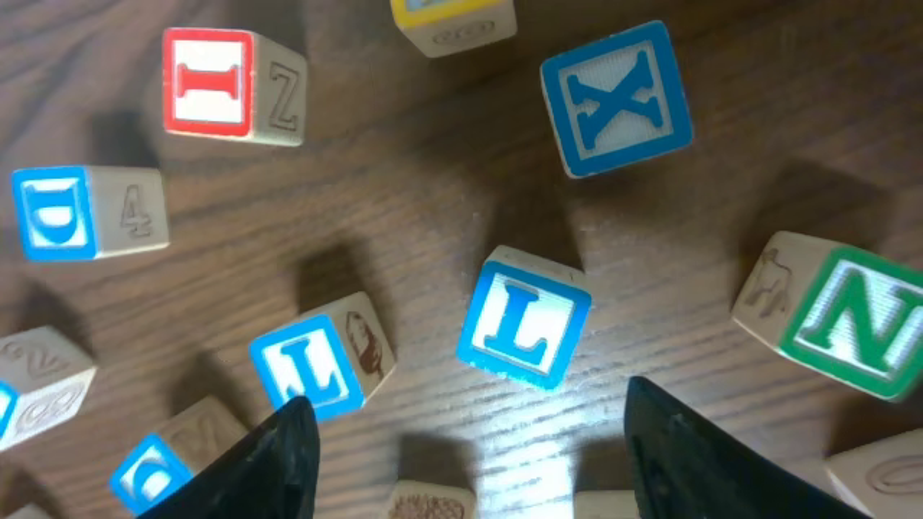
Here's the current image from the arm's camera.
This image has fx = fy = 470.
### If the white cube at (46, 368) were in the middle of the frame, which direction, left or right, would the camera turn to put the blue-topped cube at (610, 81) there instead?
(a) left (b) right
b

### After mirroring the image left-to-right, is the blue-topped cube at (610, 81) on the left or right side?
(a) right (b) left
b

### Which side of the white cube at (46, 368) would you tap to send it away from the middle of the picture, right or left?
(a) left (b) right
b

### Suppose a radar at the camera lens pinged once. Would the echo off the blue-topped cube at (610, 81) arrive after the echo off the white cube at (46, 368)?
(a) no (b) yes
a

